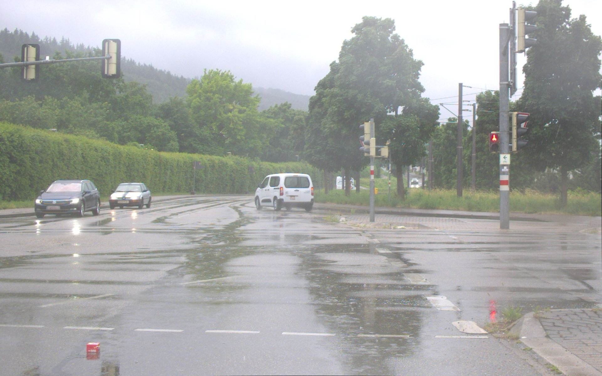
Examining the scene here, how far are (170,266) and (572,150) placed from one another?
3104cm

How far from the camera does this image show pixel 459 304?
12712 millimetres

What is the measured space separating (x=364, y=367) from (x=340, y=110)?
4536 centimetres

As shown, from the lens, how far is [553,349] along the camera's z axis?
30.3ft

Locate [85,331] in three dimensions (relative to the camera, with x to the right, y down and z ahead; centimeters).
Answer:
(-205, 141, 1032)

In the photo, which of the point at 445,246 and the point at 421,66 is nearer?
the point at 445,246

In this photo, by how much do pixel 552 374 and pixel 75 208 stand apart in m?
35.3

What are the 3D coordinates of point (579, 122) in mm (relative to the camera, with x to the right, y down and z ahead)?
(11784, -2574, 45118)

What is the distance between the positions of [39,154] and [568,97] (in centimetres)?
2674

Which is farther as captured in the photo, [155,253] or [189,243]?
[189,243]

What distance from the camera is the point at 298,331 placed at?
34.1 feet

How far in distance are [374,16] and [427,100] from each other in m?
5.10

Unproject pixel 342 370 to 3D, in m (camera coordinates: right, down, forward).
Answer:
(0.33, 1.38, 8.01)

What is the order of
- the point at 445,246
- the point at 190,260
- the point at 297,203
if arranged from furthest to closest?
the point at 297,203 → the point at 445,246 → the point at 190,260

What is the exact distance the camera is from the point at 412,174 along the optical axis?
182ft

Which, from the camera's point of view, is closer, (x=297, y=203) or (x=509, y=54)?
(x=509, y=54)

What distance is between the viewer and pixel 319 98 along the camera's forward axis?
213 feet

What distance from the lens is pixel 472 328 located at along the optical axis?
34.6ft

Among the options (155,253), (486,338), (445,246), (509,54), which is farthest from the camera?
(509,54)

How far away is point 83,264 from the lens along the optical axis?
17835 mm

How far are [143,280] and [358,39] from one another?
40.4 meters

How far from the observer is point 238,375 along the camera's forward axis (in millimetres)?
8095

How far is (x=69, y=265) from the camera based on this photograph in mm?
17748
